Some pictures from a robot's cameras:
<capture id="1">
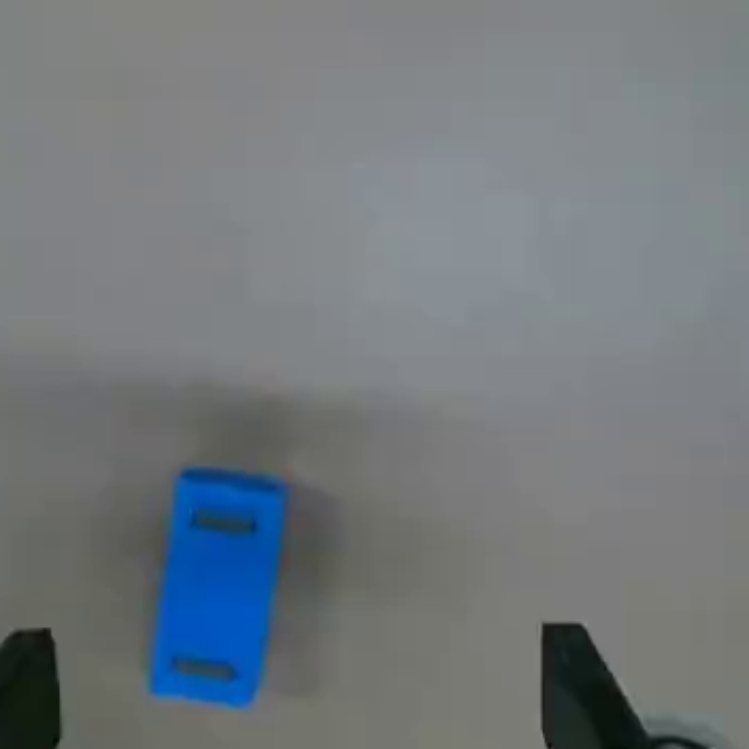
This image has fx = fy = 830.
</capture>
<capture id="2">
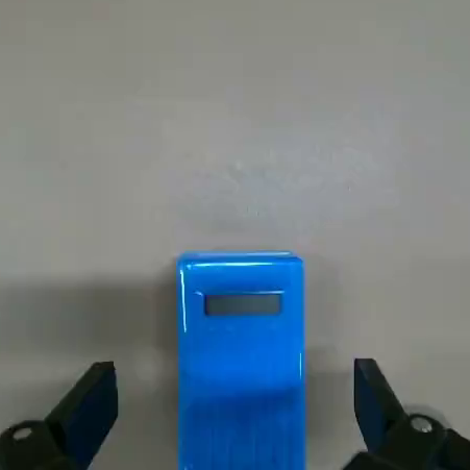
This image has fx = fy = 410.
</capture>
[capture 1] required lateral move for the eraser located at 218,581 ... Left.
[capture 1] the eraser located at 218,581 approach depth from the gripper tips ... 23cm.
